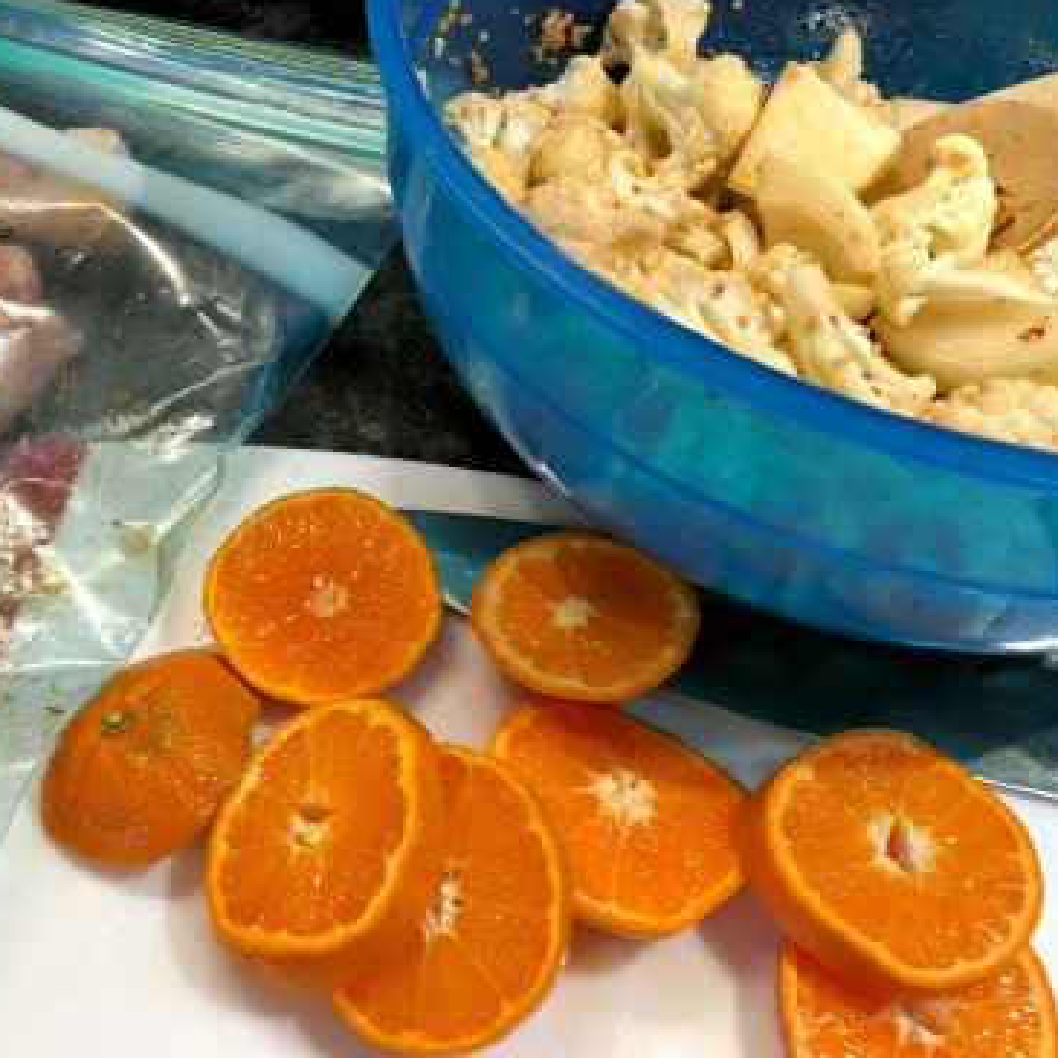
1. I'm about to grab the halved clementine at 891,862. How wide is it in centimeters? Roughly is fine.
The width of the halved clementine at 891,862 is 6 centimeters.
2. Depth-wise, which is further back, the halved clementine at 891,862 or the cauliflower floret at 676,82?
For the halved clementine at 891,862 versus the cauliflower floret at 676,82, the deeper object is the cauliflower floret.
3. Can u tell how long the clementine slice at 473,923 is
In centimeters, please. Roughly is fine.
Based on the photo, the length of the clementine slice at 473,923 is estimated at 5 centimeters.
